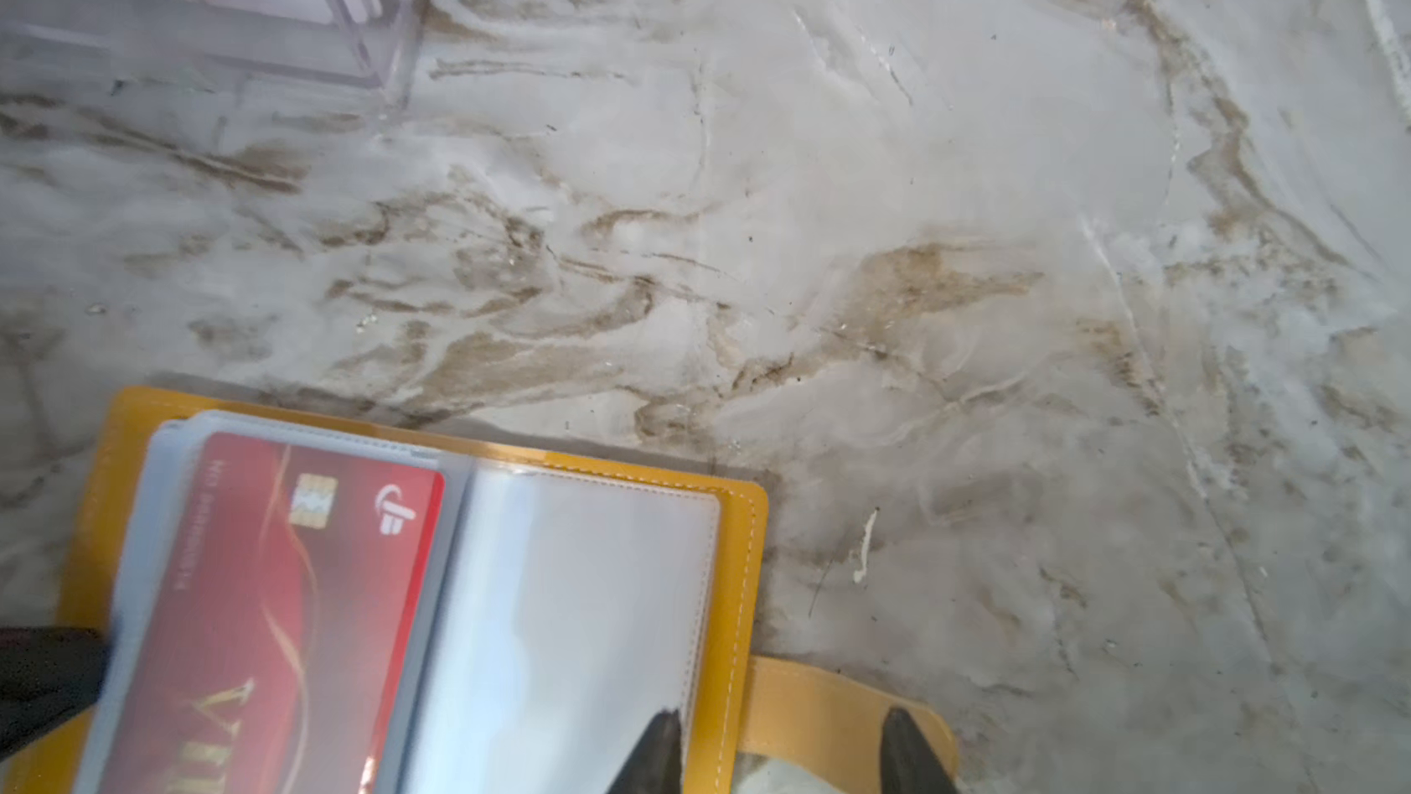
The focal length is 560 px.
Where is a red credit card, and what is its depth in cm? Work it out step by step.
Pixel: (238, 773)
Edges: (144, 640), (393, 699)
Size in the image = sqrt((393 - 144)**2 + (699 - 640)**2) = 256 px
Physical size ~ 5.3 cm
Distance = focal length * physical size / size in the image = 560 * 5.3 / 256 = 11.6 cm
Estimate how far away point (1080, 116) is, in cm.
18.1
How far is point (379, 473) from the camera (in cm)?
13.0
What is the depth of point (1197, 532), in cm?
16.4
